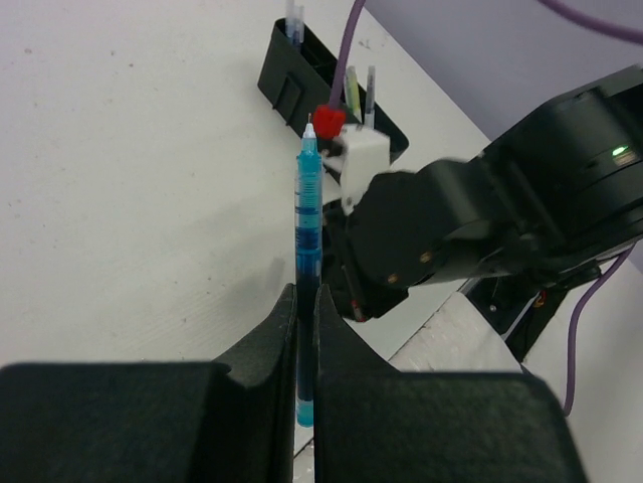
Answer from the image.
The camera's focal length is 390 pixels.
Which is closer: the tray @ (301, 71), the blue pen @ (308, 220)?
That's the blue pen.
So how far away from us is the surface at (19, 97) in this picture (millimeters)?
That's 422 mm.
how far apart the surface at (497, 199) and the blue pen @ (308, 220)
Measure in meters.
Roughly 0.120 m.
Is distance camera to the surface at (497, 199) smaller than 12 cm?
No.
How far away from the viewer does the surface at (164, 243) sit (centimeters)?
Somewhere near 40.8 cm.
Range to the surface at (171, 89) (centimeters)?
Roughly 51.0 cm.
